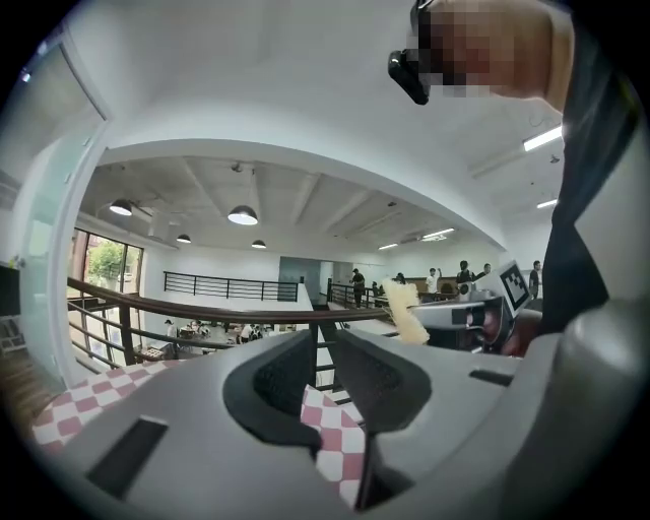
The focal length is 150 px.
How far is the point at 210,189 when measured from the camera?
352.0 centimetres

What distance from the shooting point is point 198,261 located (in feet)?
17.349

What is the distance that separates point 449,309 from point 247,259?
668.3 centimetres

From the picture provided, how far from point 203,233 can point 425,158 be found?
708.5 centimetres

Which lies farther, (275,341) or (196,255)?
(196,255)

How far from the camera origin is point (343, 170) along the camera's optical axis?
1.238 m

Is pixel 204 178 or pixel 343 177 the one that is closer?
pixel 343 177

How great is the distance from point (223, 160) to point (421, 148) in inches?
146.29

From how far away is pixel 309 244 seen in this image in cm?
653.8

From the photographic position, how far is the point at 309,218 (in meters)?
5.583

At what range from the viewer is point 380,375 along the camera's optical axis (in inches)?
2.60

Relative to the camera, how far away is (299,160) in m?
1.141

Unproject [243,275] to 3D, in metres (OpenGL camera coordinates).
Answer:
(-3.243, -0.785, -5.877)

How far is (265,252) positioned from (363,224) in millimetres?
4101

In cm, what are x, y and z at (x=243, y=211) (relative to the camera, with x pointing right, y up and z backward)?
(-131.1, 75.0, -233.4)

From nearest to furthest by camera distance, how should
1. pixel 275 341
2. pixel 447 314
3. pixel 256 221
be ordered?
pixel 275 341 < pixel 447 314 < pixel 256 221

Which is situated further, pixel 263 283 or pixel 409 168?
pixel 263 283

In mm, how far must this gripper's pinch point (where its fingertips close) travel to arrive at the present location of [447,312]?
150

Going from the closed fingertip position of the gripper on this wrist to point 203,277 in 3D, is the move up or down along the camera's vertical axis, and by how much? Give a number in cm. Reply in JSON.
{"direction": "down", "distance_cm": 81.0}

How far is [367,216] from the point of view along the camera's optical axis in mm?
4966

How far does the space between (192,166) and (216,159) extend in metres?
0.659

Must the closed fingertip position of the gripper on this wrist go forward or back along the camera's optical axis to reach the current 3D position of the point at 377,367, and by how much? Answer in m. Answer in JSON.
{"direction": "back", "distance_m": 0.041}

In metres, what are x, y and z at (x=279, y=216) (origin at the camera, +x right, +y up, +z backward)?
(-1.560, 1.476, -5.446)

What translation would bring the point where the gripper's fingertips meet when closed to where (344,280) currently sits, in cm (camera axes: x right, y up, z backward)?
(99.0, -100.9, -652.5)

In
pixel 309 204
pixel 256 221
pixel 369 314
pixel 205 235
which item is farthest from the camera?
pixel 205 235

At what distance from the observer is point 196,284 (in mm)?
5196

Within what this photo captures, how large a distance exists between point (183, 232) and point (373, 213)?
7.028 m
